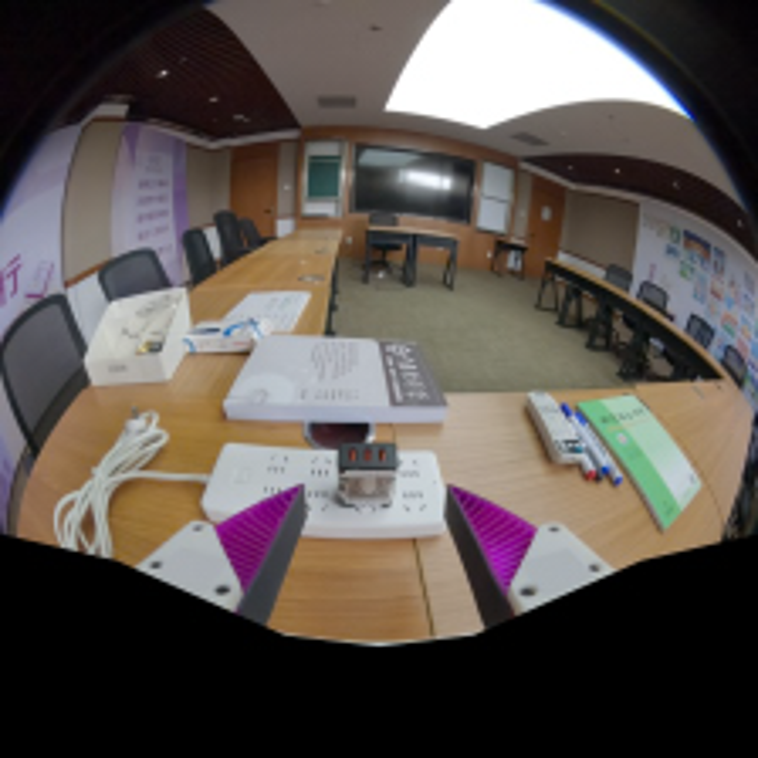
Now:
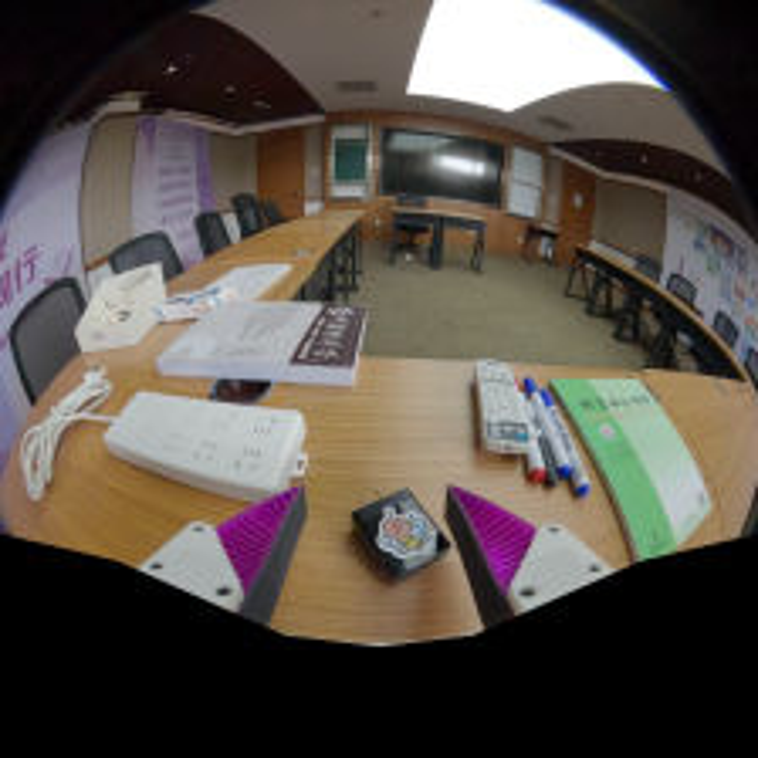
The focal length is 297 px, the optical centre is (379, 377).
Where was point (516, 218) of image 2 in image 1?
[484, 233]
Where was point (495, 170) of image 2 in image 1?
[465, 186]
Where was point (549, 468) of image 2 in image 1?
[597, 469]
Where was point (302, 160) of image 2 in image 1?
[276, 176]
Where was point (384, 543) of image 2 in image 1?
hidden
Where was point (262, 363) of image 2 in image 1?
[359, 407]
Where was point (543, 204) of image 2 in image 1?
[512, 218]
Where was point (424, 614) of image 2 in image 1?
hidden
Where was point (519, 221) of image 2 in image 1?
[488, 236]
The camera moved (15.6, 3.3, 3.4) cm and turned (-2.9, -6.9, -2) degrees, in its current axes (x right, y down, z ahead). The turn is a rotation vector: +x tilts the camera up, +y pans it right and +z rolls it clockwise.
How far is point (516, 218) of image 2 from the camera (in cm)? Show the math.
Same point in image 1: (484, 233)
Lens distortion: too large to triangulate
Depth: about 463.9 cm
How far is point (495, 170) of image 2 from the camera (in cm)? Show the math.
Same point in image 1: (465, 186)
Lens distortion: too large to triangulate
Depth: about 409.9 cm
